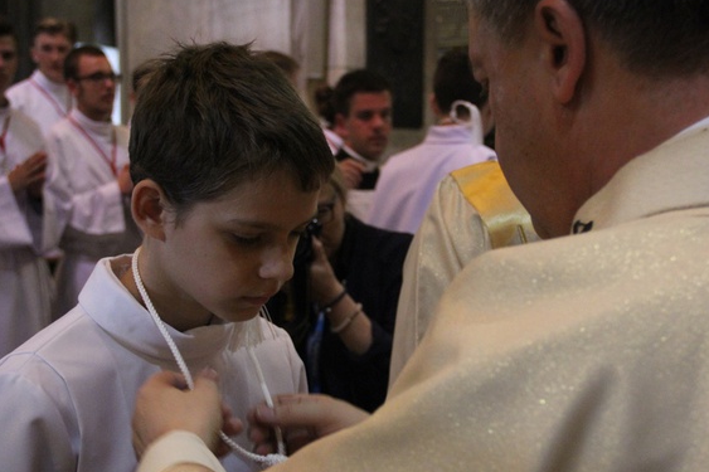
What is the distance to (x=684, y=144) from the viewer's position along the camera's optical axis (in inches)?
36.2

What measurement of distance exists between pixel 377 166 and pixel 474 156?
44.7 inches

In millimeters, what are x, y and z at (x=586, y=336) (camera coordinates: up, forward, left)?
(-84, 794, -193)

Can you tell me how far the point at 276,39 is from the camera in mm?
6429

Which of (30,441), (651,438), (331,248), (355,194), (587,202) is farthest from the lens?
(355,194)

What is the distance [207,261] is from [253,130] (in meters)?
0.21

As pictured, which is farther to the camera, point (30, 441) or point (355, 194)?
point (355, 194)

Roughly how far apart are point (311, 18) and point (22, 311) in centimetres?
258

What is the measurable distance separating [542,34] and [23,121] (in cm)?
416

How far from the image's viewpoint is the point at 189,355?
5.10 feet

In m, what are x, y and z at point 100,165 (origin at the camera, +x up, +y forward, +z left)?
(0.36, 4.95, 1.30)

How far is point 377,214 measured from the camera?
170 inches

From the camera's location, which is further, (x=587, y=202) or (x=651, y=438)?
(x=587, y=202)

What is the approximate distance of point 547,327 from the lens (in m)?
0.81

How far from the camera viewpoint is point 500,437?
0.79 meters

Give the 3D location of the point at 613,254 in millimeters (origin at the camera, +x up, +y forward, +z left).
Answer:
(-17, 838, -227)

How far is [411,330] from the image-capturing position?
1644 millimetres

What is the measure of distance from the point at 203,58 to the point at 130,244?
3.26 meters

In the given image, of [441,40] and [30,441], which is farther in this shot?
[441,40]

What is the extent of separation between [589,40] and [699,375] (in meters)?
0.40

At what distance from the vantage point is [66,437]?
1.40 meters

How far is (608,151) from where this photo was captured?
103 cm

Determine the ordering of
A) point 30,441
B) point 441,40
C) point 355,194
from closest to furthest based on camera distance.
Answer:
point 30,441 → point 355,194 → point 441,40
